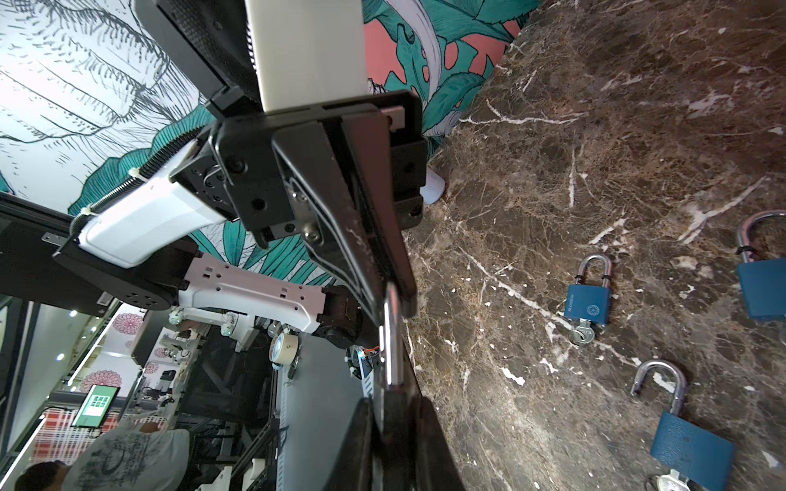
In the real world, the longest dimension of the padlock at (588, 300) is about 9 centimeters.
From the lens, the padlock at (588, 300) is about 28 centimeters away.
